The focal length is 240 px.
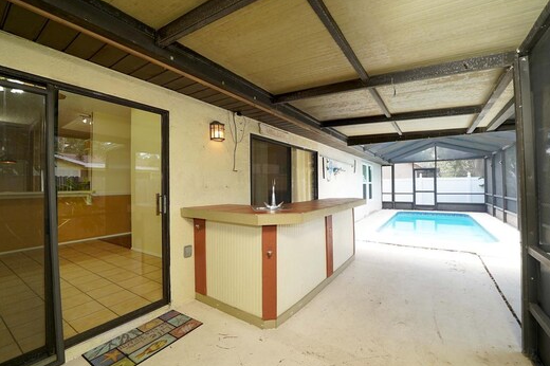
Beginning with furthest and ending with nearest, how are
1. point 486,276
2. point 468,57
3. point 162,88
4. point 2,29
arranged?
point 486,276, point 162,88, point 468,57, point 2,29

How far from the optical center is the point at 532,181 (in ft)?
5.61

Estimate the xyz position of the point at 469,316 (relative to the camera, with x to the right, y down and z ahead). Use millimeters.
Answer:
(1973, 1350, 2316)

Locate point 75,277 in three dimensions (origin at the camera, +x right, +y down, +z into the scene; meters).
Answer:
(-2.65, 1.26, 3.35)

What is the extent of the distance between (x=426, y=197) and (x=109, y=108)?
13220 mm

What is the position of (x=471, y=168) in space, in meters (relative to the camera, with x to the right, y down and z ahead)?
(9.35, -0.69, 10.78)

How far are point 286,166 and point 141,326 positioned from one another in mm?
3301

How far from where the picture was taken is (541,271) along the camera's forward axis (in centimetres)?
171

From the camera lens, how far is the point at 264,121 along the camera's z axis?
3808 mm

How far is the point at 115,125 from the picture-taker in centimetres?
461

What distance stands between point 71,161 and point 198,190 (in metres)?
2.77

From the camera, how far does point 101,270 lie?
12.0 ft

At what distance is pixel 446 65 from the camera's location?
220cm

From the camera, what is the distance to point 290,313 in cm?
242

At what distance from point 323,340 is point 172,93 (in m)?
2.87

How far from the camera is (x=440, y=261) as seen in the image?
397cm

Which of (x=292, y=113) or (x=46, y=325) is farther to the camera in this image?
(x=292, y=113)

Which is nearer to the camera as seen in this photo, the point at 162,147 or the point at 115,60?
the point at 115,60

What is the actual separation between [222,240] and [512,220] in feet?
31.0

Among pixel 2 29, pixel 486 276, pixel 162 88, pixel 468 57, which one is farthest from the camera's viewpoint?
pixel 486 276

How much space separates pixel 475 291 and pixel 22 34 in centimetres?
497

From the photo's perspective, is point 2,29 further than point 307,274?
No

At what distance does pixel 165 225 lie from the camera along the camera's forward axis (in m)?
2.61
